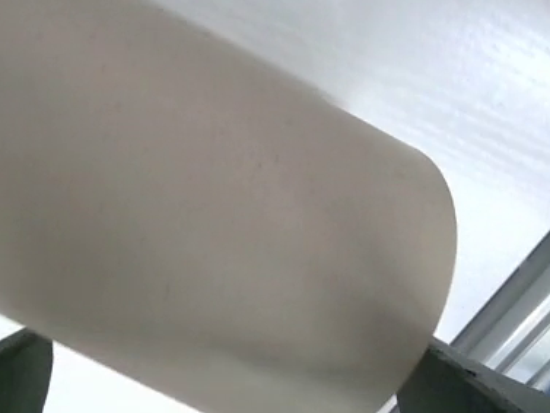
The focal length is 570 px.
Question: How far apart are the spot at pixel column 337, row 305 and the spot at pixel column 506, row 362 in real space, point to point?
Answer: Estimated: 21.1 cm.

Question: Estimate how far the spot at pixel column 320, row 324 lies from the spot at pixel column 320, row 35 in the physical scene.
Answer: About 8.9 cm apart.

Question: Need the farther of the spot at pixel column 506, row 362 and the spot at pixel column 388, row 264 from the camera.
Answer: The spot at pixel column 506, row 362 is farther.

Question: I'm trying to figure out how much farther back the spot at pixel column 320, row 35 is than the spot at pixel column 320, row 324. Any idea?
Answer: Approximately 5.5 cm.

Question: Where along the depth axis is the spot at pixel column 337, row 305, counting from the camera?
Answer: It's about 11.1 cm away.

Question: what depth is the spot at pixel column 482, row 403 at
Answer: Its depth is about 9.9 cm.

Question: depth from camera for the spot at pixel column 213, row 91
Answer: 10.8 cm from the camera.

